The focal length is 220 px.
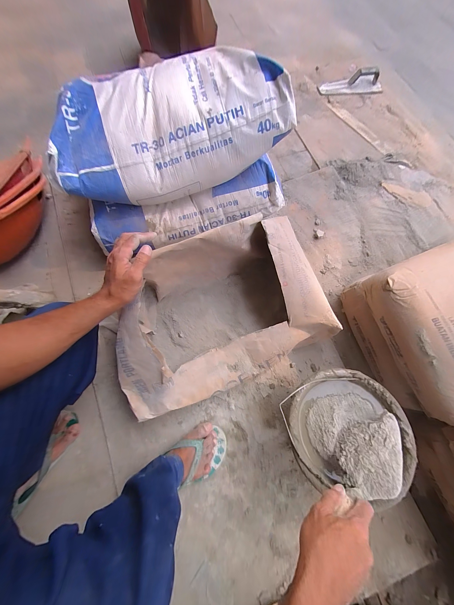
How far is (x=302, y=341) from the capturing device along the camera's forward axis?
24.25 inches

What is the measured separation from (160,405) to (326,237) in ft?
2.438

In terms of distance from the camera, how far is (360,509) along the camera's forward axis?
328 mm

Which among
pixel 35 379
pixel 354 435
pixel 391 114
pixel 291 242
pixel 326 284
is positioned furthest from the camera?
pixel 391 114

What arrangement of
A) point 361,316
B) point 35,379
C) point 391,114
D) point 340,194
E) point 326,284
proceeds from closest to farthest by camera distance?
1. point 35,379
2. point 361,316
3. point 326,284
4. point 340,194
5. point 391,114

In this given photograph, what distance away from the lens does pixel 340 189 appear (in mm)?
795

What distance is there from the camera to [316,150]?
866 millimetres

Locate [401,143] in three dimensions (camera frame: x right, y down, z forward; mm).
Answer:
(697, -636, 864)

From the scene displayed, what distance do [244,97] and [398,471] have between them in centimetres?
80.7

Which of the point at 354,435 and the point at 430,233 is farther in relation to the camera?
the point at 430,233

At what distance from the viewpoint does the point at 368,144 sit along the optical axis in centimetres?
85.5

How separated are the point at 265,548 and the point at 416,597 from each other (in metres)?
0.367

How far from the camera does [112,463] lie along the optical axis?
1.832 feet

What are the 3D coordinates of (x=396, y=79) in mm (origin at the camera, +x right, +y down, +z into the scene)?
(749, -989, 955)

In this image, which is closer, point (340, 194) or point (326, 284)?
point (326, 284)

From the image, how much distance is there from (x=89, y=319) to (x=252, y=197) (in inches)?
21.14

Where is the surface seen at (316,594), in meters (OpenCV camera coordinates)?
(0.106, 0.347, 0.256)

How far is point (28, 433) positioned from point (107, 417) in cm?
25.6

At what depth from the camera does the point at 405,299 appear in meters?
0.454

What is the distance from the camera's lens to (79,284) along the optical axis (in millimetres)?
681

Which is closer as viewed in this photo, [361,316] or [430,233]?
[361,316]

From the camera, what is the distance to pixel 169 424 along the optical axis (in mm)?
596

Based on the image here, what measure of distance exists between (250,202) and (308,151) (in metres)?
0.461
